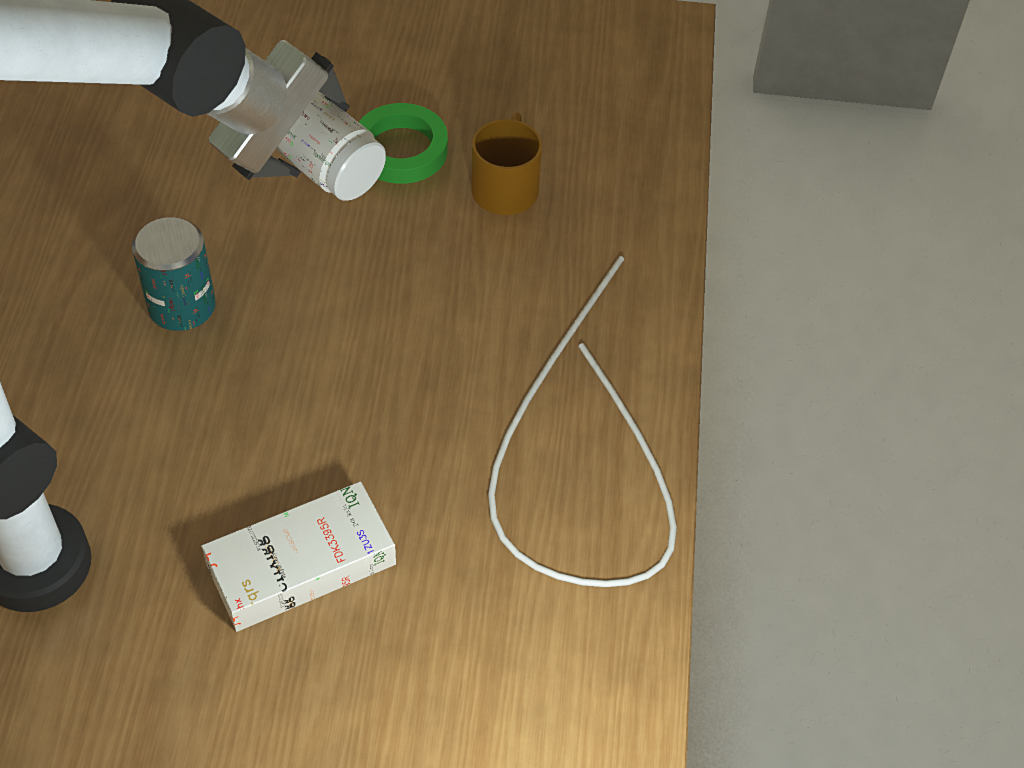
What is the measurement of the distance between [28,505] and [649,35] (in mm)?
1038

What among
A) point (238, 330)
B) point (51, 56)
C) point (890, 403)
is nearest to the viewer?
point (51, 56)

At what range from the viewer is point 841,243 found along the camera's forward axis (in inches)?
112.54

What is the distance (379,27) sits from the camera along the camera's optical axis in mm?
1944

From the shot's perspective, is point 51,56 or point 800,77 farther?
point 800,77

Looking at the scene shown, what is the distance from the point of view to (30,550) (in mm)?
1389

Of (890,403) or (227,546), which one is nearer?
(227,546)

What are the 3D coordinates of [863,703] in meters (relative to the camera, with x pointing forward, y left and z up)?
(2.302, -0.538, -0.489)

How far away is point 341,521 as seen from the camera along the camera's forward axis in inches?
57.53

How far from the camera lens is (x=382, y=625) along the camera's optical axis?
144.0 centimetres

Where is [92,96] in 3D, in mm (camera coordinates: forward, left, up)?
(1851, 516, 354)

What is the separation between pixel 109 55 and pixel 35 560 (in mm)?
521

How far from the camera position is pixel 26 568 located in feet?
4.620

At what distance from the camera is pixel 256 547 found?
4.728 ft

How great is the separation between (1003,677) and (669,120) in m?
1.077

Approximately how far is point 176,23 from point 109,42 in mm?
77

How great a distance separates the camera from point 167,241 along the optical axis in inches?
61.88
